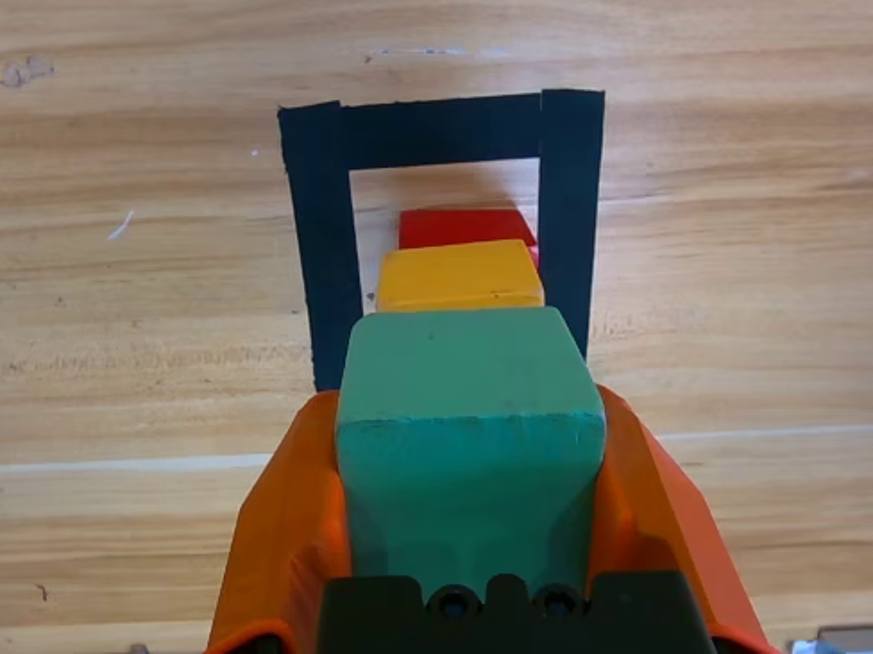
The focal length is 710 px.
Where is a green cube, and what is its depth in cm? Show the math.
Pixel: (469, 424)
Edge pixels: (339, 457), (603, 448)
Size in pixels = √((603 − 339)² + (457 − 448)²) = 264 px
Real size ≈ 4.2 cm
Depth = focal length × real size / size in pixels = 710 × 4.2 / 264 = 11.3 cm
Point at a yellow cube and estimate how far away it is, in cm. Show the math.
Pixel: (457, 277)
Edge pixels: (380, 280), (535, 272)
Size in pixels = √((535 − 380)² + (280 − 272)²) = 155 px
Real size ≈ 3.8 cm
Depth = focal length × real size / size in pixels = 710 × 3.8 / 155 = 17.4 cm
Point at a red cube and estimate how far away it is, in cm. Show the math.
Pixel: (466, 227)
Edge pixels: (399, 219), (535, 239)
Size in pixels = √((535 − 399)² + (239 − 219)²) = 137 px
Real size ≈ 4.6 cm
Depth = focal length × real size / size in pixels = 710 × 4.6 / 137 = 23.8 cm
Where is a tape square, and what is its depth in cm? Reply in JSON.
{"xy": [313, 227], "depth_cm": 23.9}
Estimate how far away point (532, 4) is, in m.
0.207
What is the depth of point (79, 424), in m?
0.275
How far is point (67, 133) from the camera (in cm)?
22.4
